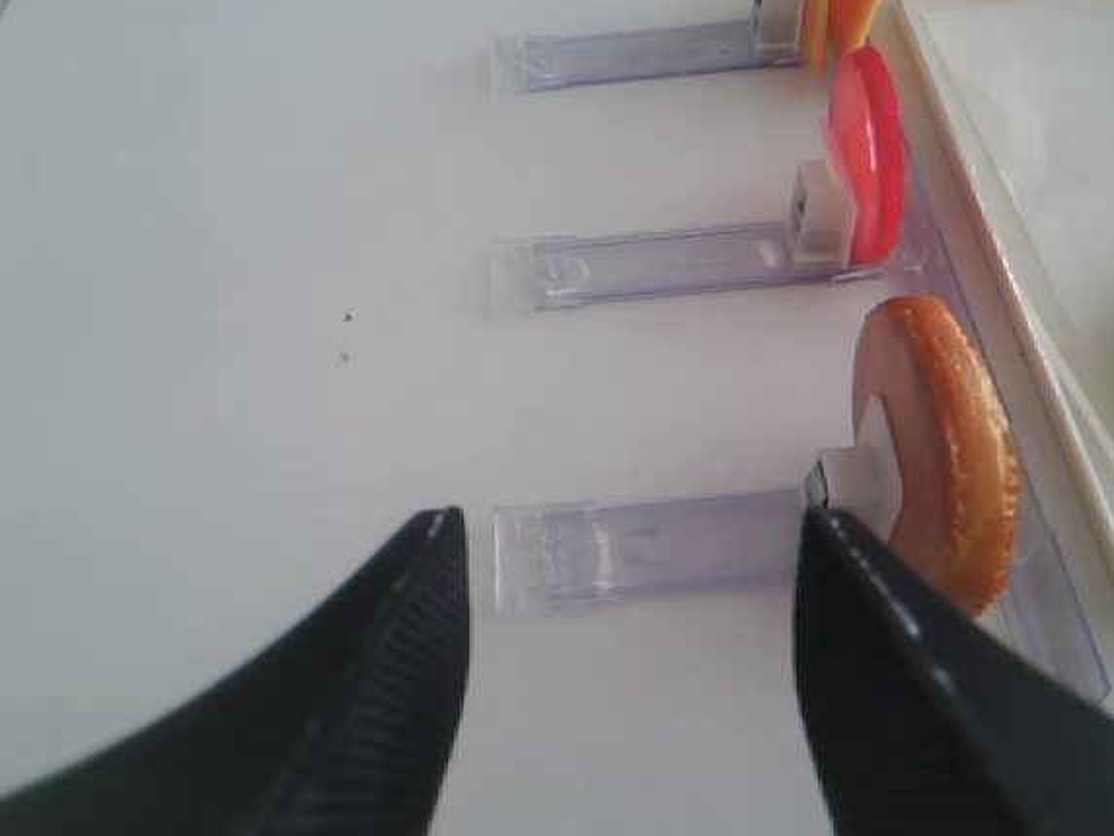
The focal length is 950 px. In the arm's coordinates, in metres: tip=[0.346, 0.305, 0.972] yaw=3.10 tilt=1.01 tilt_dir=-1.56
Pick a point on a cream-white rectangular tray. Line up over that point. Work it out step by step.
Cream-white rectangular tray: pixel (1015, 269)
Spot straight below the gripper: (687, 825)
Offset right in the image ≈ 0.143 m
Offset up in the image ≈ 0.200 m
Image right, in the arm's axes = (cos(yaw), sin(yaw)) = (cos(3.10), sin(3.10)) = (-0.999, 0.042)
Image up, in the arm's axes = (-sin(yaw), cos(yaw)) = (-0.042, -0.999)
Move = offset right · image right + offset up · image up = 0.143 · (-0.999, 0.042) + 0.200 · (-0.042, -0.999) = (-0.151, -0.194) m
New position = tip + move = (0.346, 0.305) + (-0.151, -0.194) = (0.195, 0.111) m
Distance to move = √((-0.151)² + (-0.194)²) = 0.246 m
Lined up before the move (within 0.02 m)? 0.246 ≥ 0.02, so no
